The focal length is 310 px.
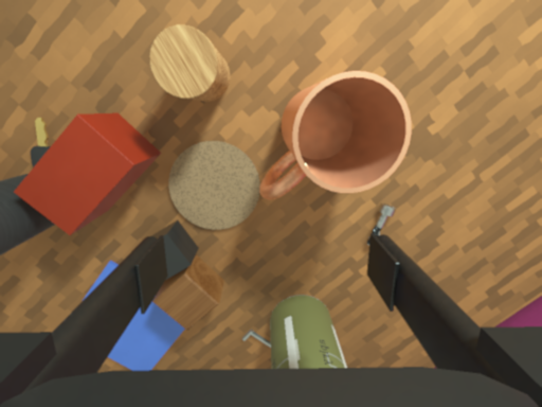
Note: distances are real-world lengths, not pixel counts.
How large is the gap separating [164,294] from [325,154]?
0.636 feet

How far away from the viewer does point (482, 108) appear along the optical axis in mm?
278

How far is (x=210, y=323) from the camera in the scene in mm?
339

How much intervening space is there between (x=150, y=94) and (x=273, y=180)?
13.3cm

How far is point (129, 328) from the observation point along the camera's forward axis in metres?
0.33

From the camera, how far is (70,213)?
0.760 feet

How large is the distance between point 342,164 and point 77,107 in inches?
9.21

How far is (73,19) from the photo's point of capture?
249 mm

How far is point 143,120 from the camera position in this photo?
0.27 m

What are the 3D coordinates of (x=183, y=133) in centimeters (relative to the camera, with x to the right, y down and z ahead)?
(-7.9, -6.4, 27.8)

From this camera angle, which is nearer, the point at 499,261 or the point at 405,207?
the point at 405,207

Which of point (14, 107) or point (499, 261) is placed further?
point (499, 261)

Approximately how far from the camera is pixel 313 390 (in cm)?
3.7

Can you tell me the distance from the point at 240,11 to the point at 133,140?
137 millimetres

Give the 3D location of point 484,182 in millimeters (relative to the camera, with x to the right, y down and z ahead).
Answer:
(208, -20, 299)

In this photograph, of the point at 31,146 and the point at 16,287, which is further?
the point at 16,287

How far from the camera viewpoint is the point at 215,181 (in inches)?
11.32
